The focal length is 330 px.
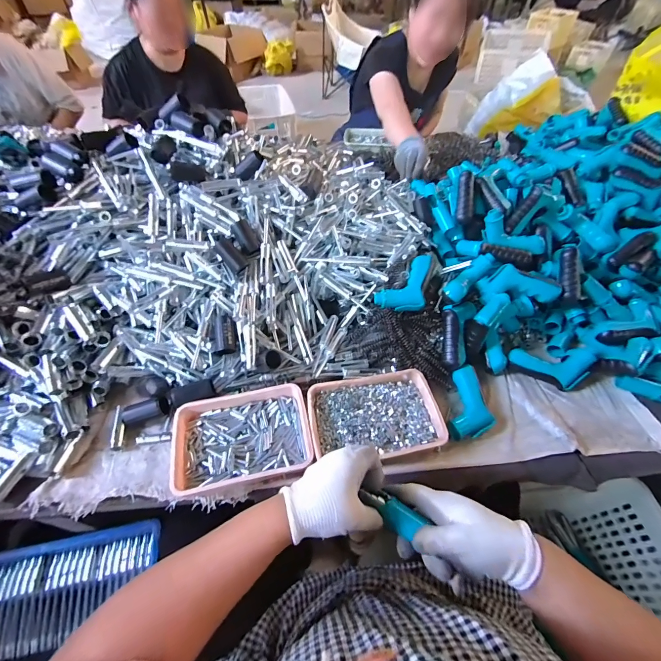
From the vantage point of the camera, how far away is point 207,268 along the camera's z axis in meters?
0.610

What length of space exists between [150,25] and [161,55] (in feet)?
0.281

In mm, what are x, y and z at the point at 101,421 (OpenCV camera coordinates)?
(-381, 151, 552)

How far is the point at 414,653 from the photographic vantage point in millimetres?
246

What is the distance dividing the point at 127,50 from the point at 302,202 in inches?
48.79

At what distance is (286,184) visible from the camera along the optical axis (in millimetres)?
675

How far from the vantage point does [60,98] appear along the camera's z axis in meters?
1.367

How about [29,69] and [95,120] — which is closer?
[29,69]

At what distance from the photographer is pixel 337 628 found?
1.010 feet

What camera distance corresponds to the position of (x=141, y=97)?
1.326m

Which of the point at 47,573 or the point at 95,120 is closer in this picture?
the point at 47,573

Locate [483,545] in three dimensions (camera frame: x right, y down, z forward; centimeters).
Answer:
(15.8, 22.2, 34.4)

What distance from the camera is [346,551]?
0.891 metres

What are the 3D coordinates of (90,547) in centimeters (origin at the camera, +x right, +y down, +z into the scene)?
(-43.8, 39.6, 60.6)

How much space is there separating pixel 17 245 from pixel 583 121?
1.496m

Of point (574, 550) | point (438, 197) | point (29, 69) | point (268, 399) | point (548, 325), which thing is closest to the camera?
point (268, 399)

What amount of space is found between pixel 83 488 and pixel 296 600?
360mm

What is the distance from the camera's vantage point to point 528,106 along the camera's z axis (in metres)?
1.769

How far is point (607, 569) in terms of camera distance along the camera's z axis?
2.731 feet

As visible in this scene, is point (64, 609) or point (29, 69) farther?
point (29, 69)

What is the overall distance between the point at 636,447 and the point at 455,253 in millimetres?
457

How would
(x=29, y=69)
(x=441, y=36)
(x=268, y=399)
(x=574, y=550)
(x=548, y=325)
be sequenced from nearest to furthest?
(x=268, y=399) < (x=548, y=325) < (x=574, y=550) < (x=441, y=36) < (x=29, y=69)

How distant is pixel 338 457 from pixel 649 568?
87.6 centimetres
